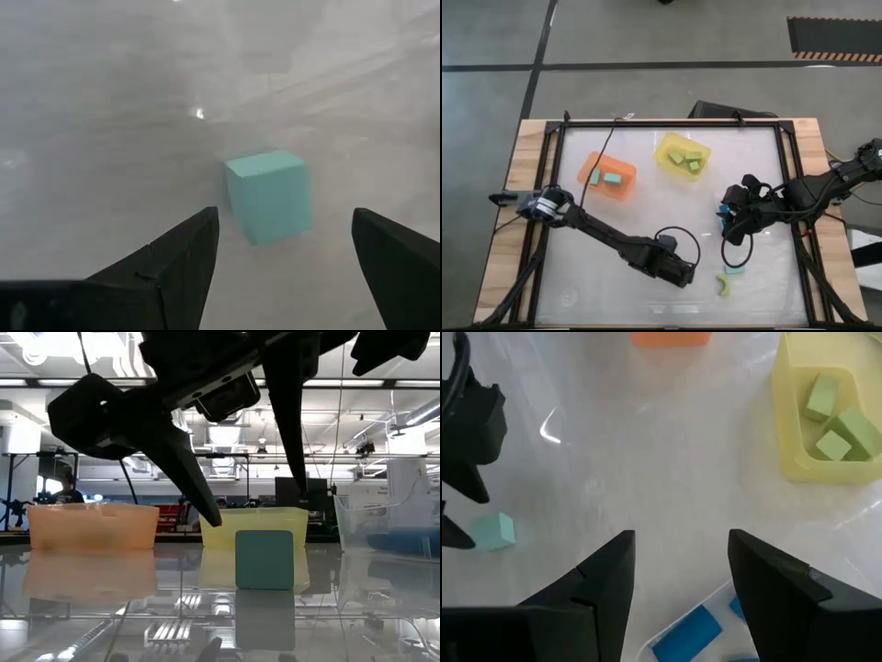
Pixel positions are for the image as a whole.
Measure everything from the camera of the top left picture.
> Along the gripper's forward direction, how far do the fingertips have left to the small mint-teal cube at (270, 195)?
0.009 m
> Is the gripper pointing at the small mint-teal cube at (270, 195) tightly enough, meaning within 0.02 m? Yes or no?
yes
